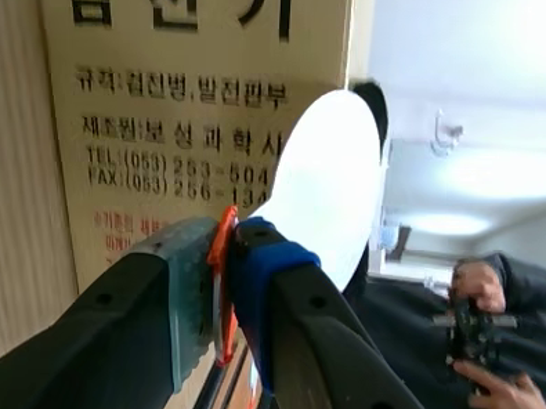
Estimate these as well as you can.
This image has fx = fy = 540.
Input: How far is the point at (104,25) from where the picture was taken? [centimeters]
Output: The camera is 17.6 cm from the point at (104,25).
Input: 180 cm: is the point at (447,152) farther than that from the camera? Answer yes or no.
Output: Yes.
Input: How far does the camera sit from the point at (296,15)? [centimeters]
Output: The point at (296,15) sits about 16.0 cm away.
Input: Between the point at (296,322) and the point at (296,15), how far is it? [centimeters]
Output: Estimated: 11.0 cm.
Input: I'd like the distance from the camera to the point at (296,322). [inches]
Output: The camera is 3.1 in from the point at (296,322).
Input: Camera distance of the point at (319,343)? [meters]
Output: About 0.073 m from the camera.
